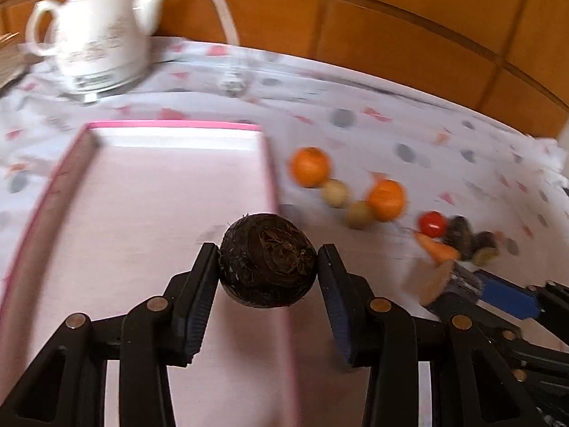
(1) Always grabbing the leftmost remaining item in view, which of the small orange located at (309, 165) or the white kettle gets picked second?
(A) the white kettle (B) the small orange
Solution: B
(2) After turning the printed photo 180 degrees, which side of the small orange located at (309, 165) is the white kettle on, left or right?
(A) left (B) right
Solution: B
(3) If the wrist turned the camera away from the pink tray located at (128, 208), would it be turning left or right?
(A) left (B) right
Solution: B
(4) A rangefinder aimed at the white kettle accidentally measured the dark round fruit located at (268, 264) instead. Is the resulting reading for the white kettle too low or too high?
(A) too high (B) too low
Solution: B
